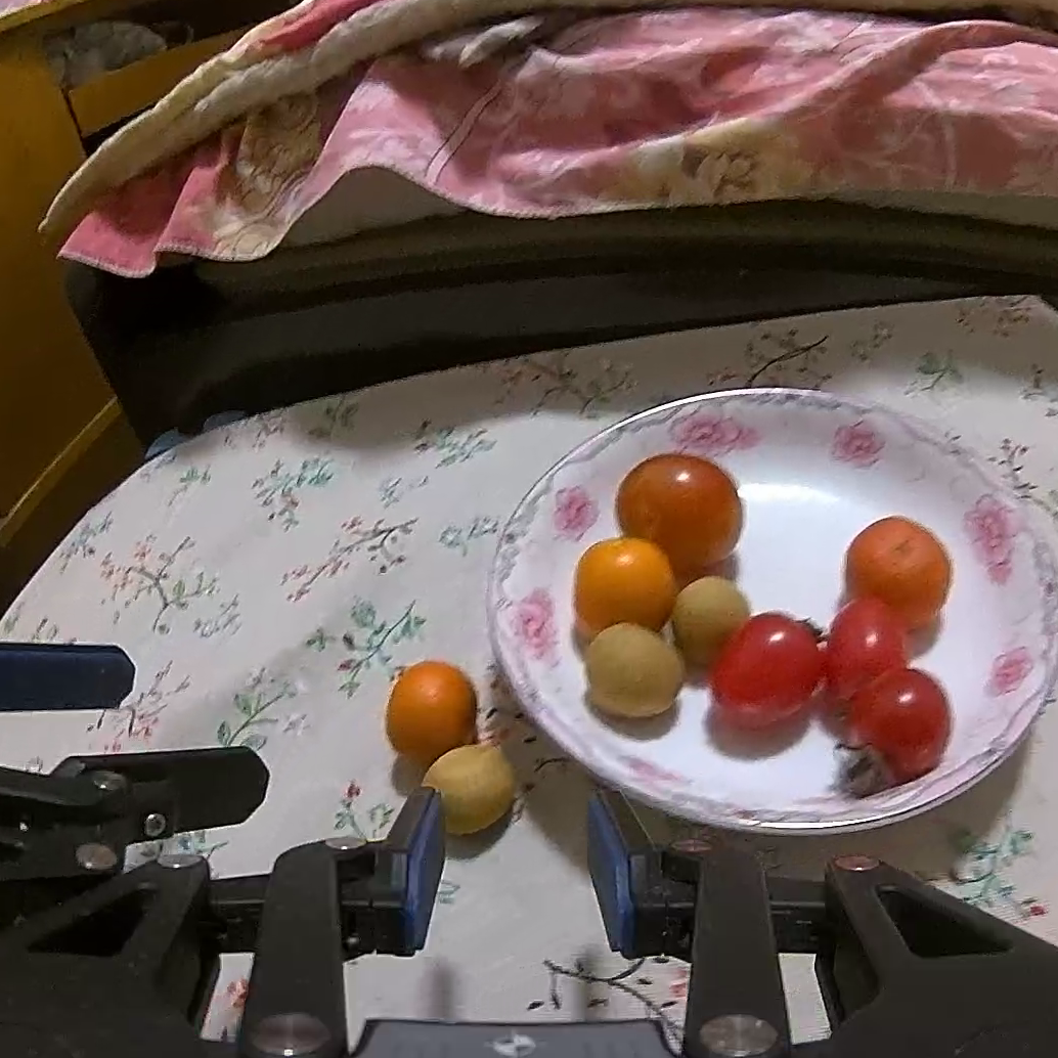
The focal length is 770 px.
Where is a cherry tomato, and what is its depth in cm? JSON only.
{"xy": [769, 666], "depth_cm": 19.9}
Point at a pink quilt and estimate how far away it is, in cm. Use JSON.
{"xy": [656, 107], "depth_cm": 27.3}
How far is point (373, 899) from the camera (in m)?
0.097
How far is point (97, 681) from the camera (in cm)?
17.6
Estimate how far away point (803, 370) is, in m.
0.318
